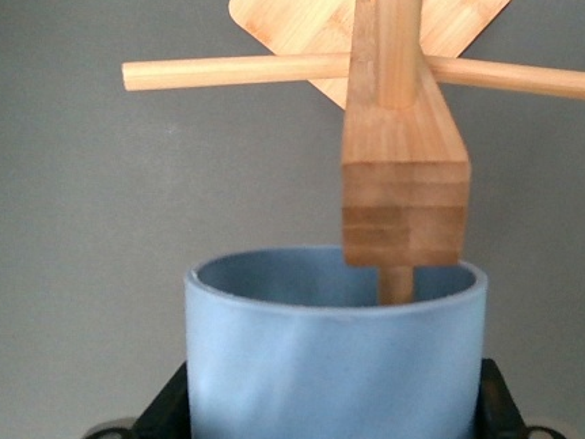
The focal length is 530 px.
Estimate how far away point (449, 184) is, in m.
0.105
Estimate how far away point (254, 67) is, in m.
0.191
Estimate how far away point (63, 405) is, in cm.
62.3
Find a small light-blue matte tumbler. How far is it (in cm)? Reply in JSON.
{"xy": [334, 398], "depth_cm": 10.3}
